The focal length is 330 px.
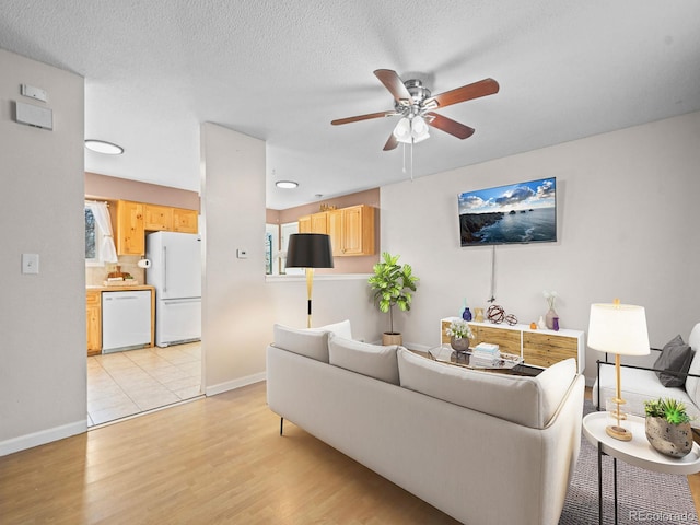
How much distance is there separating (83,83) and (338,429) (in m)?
3.14

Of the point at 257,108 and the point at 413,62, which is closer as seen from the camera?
the point at 413,62

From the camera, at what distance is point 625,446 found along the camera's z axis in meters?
1.45

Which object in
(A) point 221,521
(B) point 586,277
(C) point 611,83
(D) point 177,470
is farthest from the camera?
(B) point 586,277

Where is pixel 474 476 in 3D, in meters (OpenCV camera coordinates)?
(0.53, 0.91, 1.40)

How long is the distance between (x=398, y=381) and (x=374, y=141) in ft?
9.17

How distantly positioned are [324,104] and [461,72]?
1.14 m

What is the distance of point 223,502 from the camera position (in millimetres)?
1760

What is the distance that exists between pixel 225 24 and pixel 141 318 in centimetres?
457

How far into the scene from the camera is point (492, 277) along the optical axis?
437 centimetres

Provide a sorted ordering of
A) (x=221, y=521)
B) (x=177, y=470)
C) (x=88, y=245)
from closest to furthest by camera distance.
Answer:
(x=221, y=521) → (x=177, y=470) → (x=88, y=245)

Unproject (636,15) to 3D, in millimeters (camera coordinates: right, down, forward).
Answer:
(1612, -1390, 1857)

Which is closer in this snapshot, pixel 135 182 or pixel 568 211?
pixel 568 211

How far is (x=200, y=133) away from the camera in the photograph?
334 centimetres

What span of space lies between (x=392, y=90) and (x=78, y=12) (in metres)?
1.85

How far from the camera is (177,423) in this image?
2662mm

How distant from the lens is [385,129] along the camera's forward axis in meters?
3.41

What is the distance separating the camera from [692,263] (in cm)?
305

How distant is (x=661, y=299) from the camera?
3201 millimetres

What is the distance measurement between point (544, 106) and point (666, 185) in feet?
4.91

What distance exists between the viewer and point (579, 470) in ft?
6.75

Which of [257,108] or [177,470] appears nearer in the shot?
[177,470]

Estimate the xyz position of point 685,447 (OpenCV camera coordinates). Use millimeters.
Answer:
(1355, 749, 1332)
